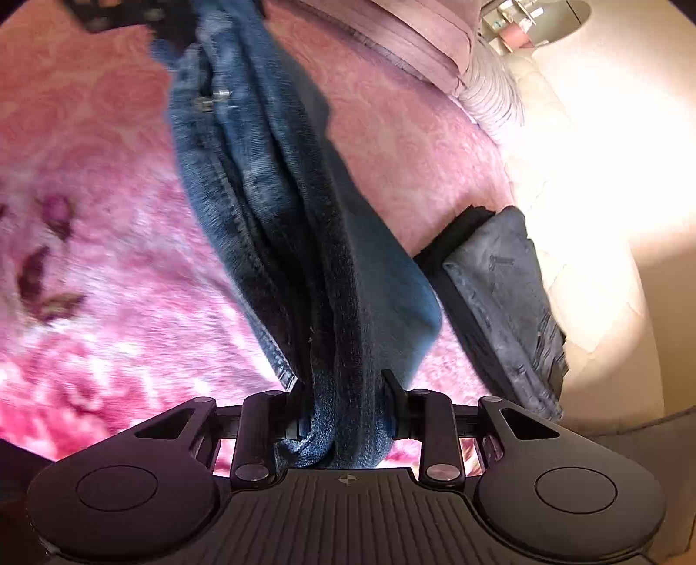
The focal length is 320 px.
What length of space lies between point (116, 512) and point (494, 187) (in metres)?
0.829

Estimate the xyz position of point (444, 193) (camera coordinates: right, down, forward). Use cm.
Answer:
(17.9, -18.9, 53.2)

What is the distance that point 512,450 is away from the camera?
0.061 metres

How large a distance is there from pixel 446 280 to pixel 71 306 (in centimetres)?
39.1

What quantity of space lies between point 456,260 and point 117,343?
0.374m

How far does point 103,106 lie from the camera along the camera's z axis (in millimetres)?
233

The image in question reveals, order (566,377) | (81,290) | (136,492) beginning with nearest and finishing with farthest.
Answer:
(136,492), (81,290), (566,377)

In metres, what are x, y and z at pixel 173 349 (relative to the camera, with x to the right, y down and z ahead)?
(-0.132, 0.038, 0.233)

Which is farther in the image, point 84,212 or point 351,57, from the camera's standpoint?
point 351,57

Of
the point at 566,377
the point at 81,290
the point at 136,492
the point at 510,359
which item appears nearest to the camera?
the point at 136,492

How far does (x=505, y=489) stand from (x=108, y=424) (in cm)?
25.2

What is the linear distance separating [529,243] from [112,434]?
63.8cm

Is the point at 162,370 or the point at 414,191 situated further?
the point at 414,191

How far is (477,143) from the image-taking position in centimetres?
72.3

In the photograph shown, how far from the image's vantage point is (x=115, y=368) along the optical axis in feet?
0.659

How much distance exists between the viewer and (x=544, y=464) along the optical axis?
0.053 metres

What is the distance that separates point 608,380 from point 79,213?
819mm

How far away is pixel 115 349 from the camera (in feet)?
0.670

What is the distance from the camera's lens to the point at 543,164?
0.685 m

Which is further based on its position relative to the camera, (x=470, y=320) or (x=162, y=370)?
(x=470, y=320)

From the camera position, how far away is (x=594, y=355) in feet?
1.650

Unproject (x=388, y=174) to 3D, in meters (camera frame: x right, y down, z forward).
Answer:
(0.069, -0.187, 0.456)

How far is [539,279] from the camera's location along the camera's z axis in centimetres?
50.7
